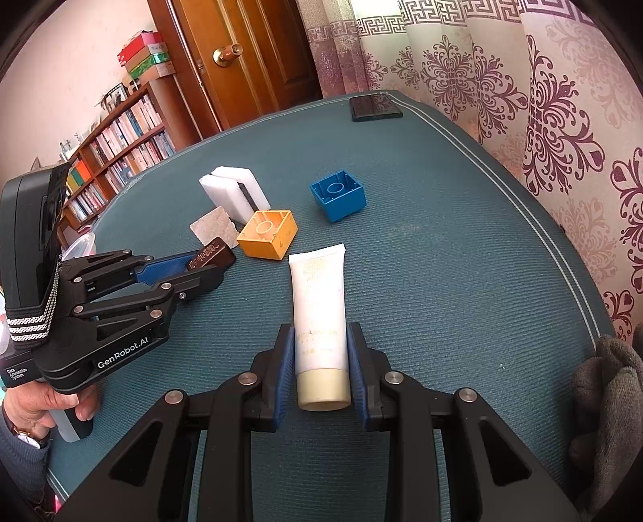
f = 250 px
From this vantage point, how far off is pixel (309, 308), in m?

0.116

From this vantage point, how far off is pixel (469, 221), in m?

0.152

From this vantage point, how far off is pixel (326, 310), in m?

0.115

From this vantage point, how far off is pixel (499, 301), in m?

0.111

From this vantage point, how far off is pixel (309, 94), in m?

0.817

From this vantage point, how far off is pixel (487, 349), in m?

0.097

